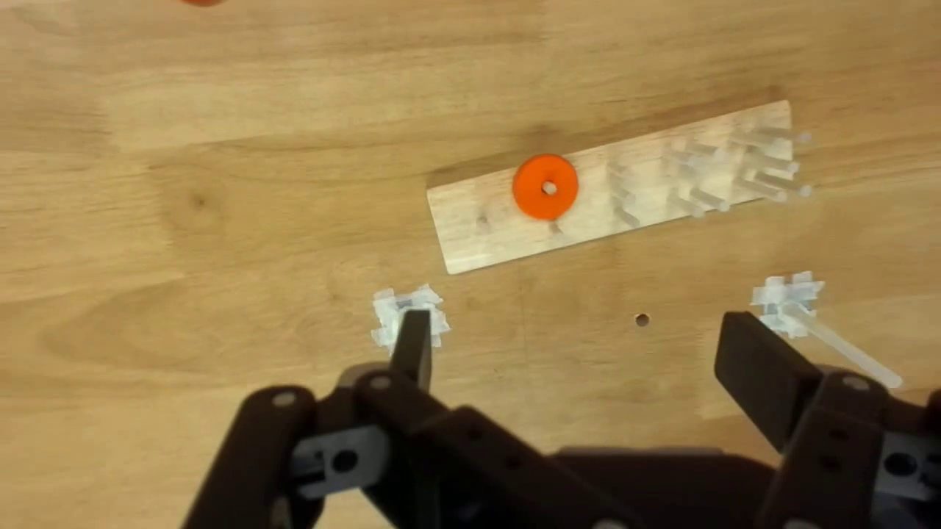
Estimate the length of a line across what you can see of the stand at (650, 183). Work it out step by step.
Real span: about 21.3 cm
Opposite edges: (437, 236), (792, 148)
Apparent span = sqrt((792 - 437)^2 + (236 - 148)^2) = 366 px
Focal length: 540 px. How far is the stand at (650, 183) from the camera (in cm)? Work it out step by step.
Depth = focal length * real span / apparent span = 540 * 21.3 / 366 = 31.4 cm
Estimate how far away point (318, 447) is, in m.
0.109
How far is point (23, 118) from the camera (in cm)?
28.8
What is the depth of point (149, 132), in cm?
29.5
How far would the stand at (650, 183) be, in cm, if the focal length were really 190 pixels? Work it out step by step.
Depth = focal length * real span / apparent span = 190 * 21.3 / 366 = 11.1 cm
